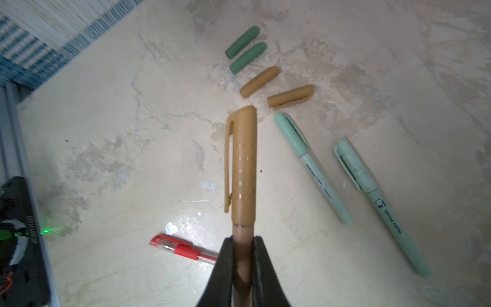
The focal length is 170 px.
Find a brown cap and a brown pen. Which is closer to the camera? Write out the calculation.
Brown cap: pixel (268, 75), depth ~ 23.2 cm
Brown pen: pixel (243, 119), depth ~ 8.8 cm
Comparison: 8.8 < 23.2
Closer to the camera: brown pen
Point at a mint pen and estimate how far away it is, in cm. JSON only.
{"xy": [352, 163], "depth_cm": 18.6}
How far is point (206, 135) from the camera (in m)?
0.241
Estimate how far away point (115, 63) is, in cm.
31.2
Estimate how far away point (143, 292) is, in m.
0.209
